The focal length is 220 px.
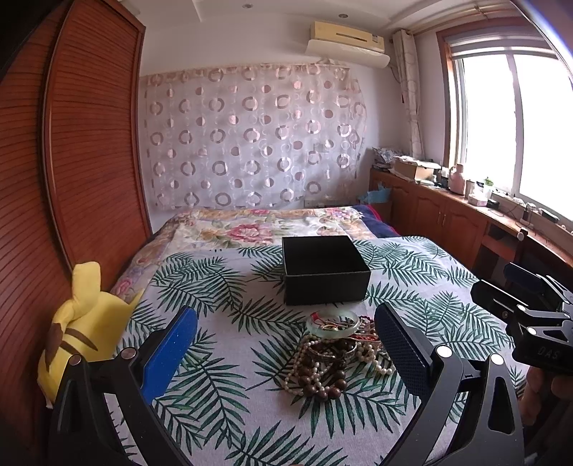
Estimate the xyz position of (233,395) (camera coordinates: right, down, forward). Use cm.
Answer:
(-5.7, 16.4, 19.3)

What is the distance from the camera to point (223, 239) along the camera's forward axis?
115.9 cm

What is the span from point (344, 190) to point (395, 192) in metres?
0.59

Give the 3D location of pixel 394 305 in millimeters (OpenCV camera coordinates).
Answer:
(174, 99, 315)

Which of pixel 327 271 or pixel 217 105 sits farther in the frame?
pixel 217 105

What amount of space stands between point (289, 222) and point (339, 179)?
1111mm

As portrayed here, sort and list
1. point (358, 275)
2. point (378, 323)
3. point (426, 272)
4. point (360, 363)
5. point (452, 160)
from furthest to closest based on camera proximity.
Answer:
point (452, 160)
point (426, 272)
point (358, 275)
point (360, 363)
point (378, 323)

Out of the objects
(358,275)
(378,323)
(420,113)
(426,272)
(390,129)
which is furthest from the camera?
(390,129)

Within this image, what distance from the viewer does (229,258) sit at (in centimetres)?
45.5

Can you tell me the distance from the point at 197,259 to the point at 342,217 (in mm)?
1203

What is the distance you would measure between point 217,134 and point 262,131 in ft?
1.41

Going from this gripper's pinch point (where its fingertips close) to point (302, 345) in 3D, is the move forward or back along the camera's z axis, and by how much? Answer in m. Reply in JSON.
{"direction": "forward", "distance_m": 0.118}

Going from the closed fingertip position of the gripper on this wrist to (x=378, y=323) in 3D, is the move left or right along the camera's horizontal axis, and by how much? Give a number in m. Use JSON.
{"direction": "right", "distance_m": 0.049}

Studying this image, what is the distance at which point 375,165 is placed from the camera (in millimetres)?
2181

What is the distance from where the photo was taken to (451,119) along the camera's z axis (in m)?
1.33

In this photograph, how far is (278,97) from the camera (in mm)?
1778

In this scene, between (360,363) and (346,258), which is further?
(346,258)

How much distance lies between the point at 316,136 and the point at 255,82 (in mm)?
825

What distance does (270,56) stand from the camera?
1.57 m

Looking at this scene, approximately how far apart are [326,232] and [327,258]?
0.88 meters

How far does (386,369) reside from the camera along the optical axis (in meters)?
0.22

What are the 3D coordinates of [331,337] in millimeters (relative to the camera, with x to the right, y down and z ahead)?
(55, 112, 246)

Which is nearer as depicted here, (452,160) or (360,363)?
(360,363)

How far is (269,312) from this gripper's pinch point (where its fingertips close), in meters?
0.20

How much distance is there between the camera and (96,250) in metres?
0.68

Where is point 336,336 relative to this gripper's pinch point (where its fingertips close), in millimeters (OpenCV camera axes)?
(61, 76, 115)

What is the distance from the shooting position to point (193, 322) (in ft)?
0.34
